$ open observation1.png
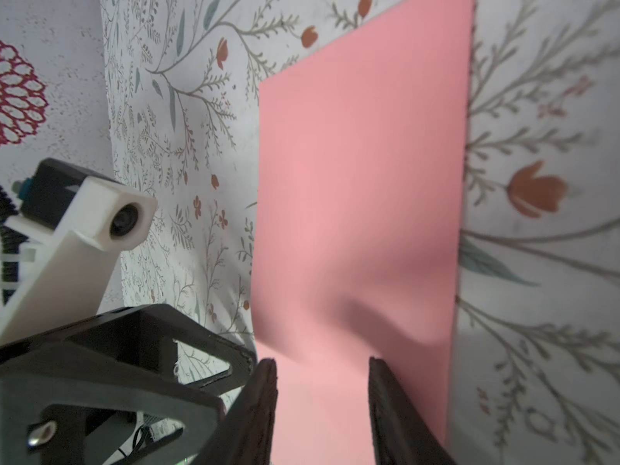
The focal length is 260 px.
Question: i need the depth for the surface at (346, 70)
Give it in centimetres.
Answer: 9.3 cm.

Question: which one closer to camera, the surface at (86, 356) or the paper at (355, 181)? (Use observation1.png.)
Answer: The paper at (355, 181).

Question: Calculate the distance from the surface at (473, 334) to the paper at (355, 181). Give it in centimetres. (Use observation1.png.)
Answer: 5.8 cm.

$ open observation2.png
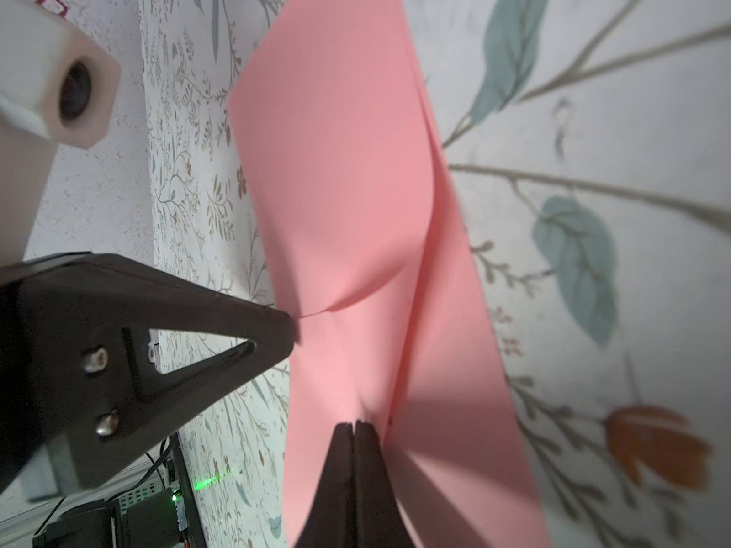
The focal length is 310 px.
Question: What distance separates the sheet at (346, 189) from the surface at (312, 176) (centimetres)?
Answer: 2.0 cm.

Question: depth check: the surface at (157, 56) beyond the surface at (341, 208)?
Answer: Yes.

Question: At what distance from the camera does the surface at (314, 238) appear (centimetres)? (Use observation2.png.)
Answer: 11.0 cm.

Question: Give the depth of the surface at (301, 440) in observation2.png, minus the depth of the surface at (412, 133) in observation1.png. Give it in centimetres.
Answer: 5.5 cm.

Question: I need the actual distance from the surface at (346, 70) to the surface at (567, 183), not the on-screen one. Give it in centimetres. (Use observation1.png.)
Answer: 7.4 cm.

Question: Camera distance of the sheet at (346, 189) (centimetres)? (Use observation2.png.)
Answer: 9.1 cm.

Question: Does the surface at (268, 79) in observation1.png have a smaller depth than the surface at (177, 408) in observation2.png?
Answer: No.

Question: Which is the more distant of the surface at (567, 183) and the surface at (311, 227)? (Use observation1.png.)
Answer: The surface at (311, 227).

